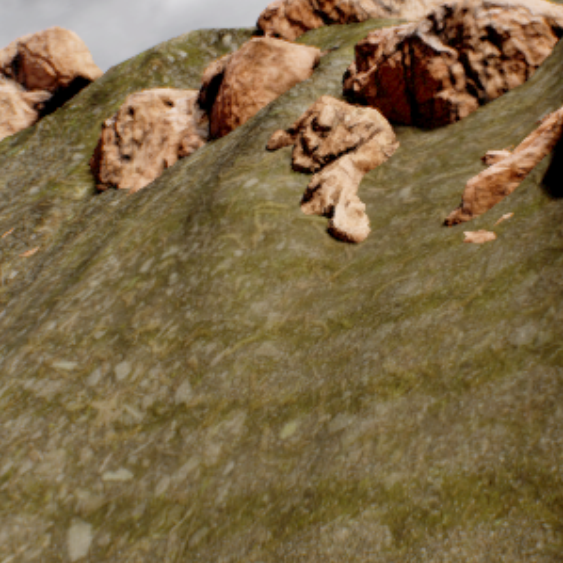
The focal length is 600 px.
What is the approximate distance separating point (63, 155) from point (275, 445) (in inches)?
2155

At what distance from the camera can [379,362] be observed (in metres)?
16.0

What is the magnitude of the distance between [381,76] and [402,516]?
1023 inches

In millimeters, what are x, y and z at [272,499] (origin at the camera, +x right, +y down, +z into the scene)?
(-113, 4667, 14381)

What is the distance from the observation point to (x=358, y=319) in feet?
60.9

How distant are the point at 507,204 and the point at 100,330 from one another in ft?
58.0

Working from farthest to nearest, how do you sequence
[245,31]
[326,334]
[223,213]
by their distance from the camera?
[245,31]
[223,213]
[326,334]

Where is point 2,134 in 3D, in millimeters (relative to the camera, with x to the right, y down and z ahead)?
(-34161, -18754, 76600)

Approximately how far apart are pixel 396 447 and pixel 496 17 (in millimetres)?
23573

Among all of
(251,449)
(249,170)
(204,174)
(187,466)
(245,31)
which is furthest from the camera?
(245,31)

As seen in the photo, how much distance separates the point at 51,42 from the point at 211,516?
7627 cm

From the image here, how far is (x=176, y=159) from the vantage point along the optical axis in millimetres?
44306

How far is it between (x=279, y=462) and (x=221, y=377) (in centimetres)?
546

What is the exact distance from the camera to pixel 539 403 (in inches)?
444

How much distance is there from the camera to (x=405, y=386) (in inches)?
570

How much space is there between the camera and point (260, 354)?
65.9 ft

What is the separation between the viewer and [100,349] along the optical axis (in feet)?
84.9

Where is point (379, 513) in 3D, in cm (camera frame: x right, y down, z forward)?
(189, 419, 1194)

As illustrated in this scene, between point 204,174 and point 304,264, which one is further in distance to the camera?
point 204,174

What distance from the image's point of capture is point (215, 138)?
42292 millimetres

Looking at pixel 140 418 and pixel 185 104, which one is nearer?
pixel 140 418

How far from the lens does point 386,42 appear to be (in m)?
32.5

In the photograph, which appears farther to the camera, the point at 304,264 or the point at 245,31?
the point at 245,31
